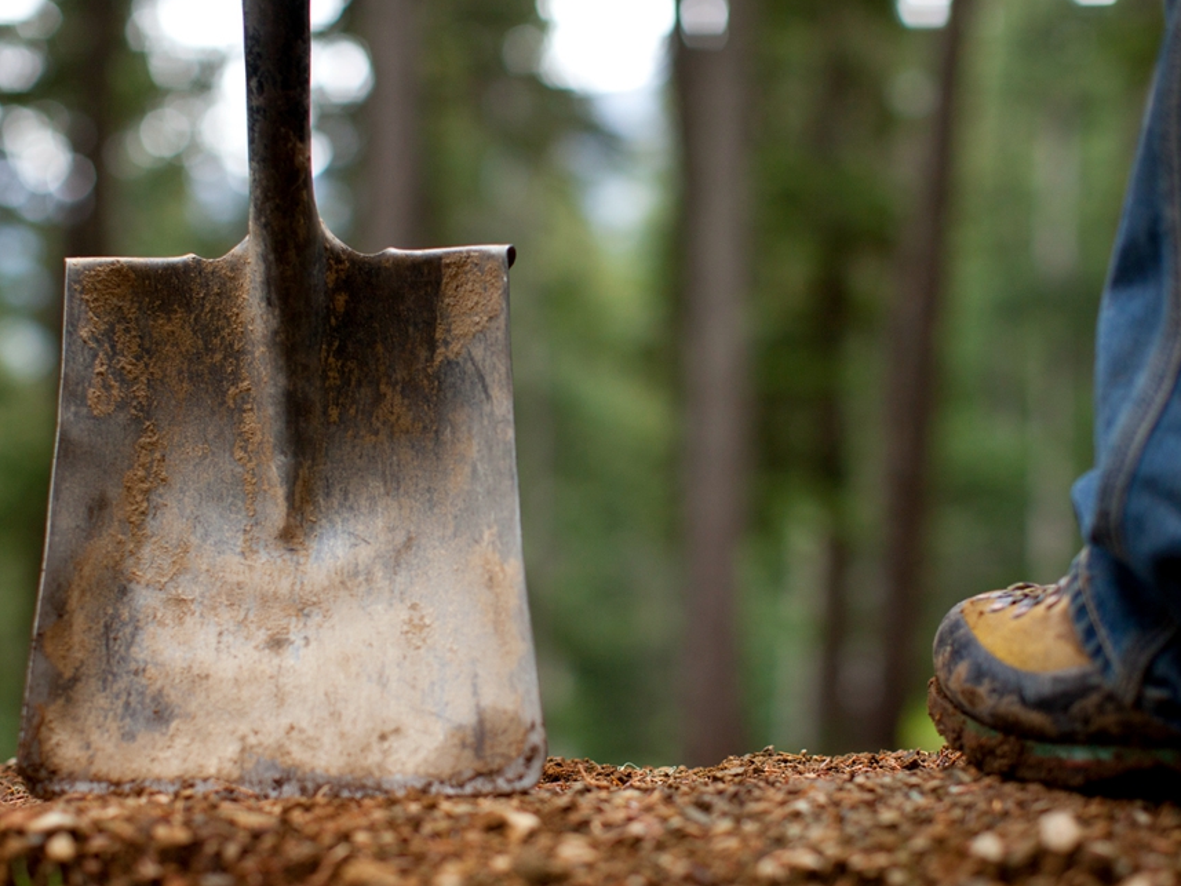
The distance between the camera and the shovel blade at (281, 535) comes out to 70.4 centimetres.
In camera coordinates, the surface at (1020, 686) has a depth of 61.2 centimetres.
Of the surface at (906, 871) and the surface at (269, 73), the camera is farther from the surface at (269, 73).
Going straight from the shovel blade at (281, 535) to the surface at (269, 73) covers 24.2 centimetres.
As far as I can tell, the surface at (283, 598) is 69.1 centimetres from the camera.
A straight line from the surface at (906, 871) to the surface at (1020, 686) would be 13.7 centimetres long.
